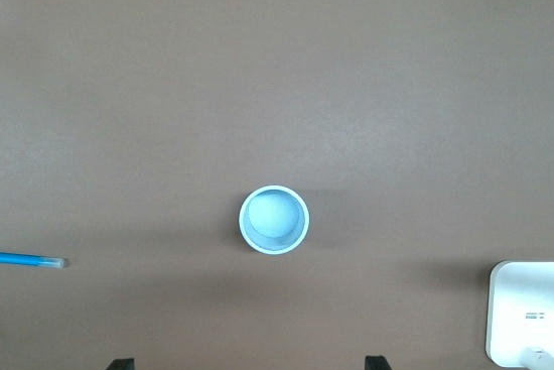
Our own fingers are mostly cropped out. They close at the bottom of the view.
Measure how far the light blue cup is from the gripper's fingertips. about 432 millimetres
